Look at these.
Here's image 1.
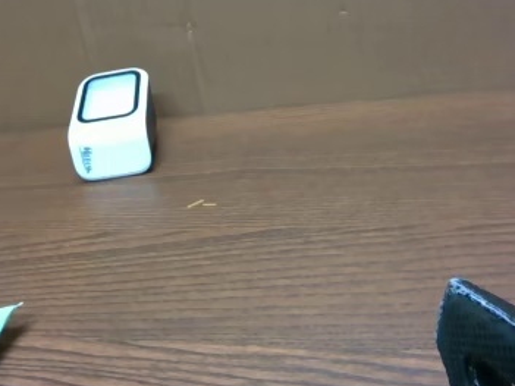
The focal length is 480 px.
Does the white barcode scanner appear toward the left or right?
Left
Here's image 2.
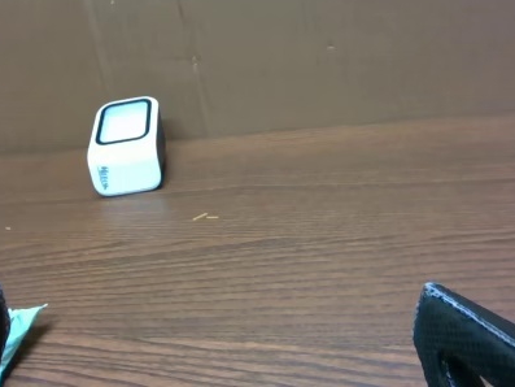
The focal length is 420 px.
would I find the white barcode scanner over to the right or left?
Left
